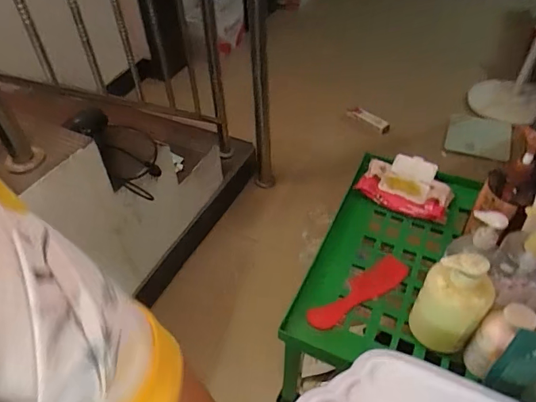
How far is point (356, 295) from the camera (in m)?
0.730
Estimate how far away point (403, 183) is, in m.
0.868
